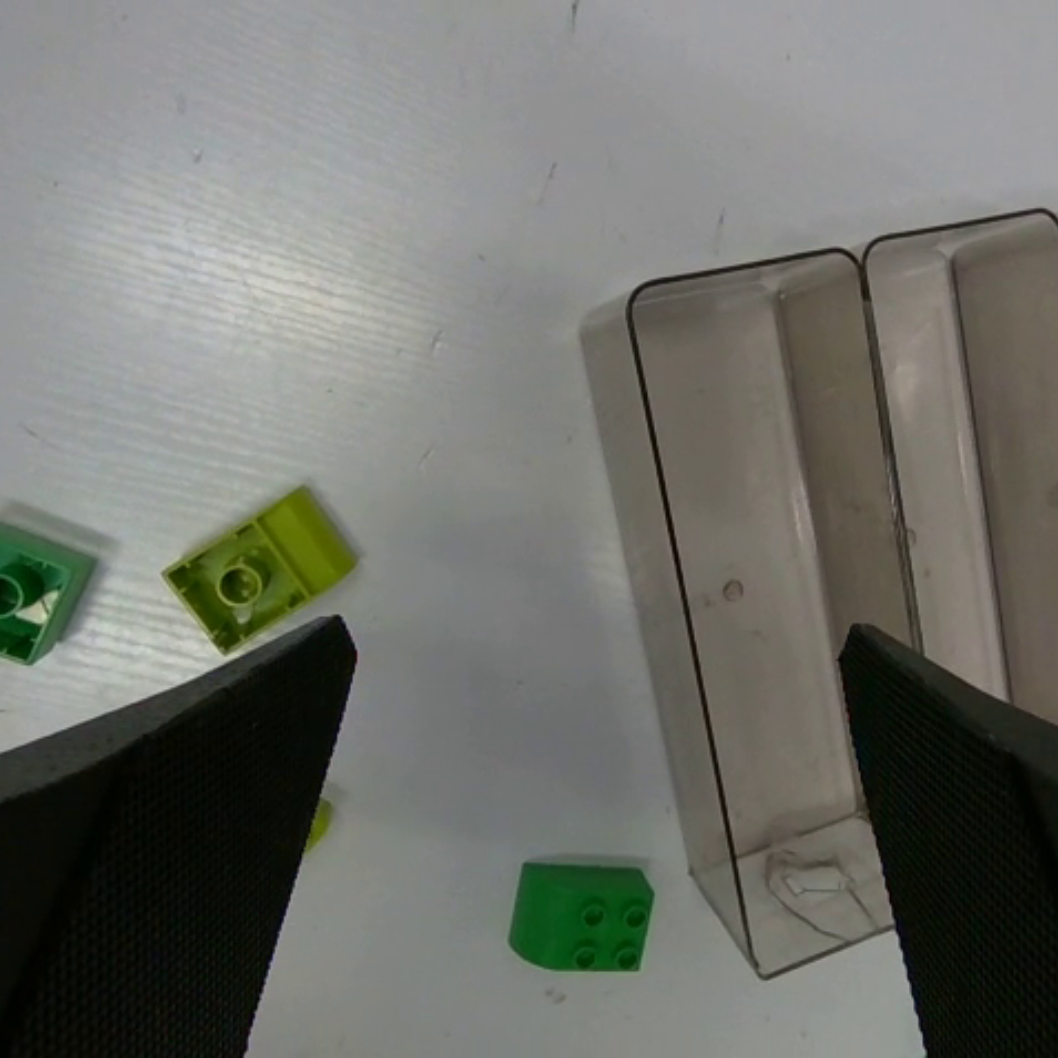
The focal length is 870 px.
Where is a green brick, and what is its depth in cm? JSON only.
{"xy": [582, 914], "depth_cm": 30.7}
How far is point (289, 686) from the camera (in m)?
0.12
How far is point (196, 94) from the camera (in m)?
0.26
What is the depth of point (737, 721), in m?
0.34
